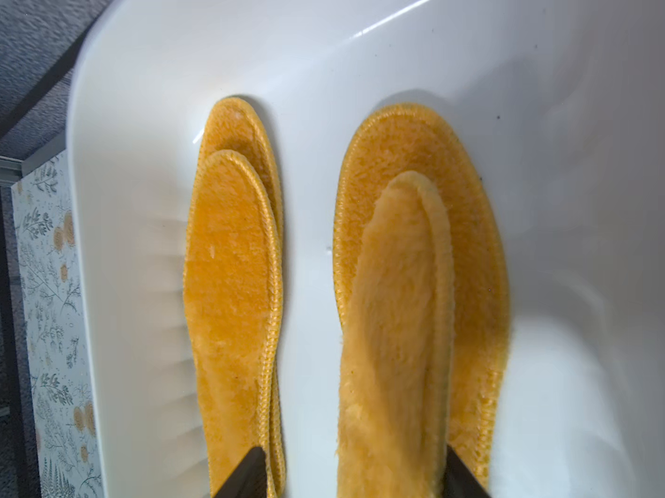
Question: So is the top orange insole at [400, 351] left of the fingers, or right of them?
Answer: It's right for the top orange insole at [400, 351].

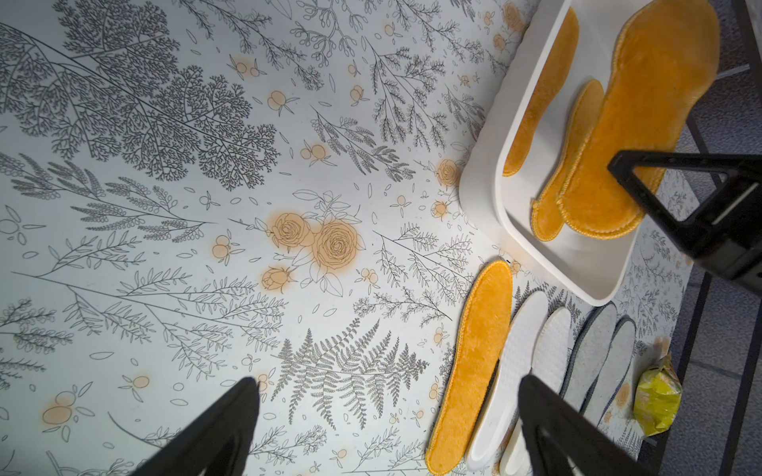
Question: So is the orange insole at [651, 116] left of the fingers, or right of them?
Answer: It's right for the orange insole at [651, 116].

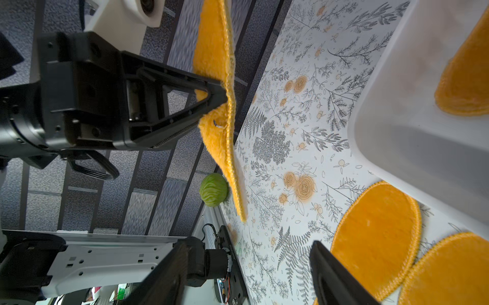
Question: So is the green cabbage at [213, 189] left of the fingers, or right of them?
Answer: It's left for the green cabbage at [213, 189].

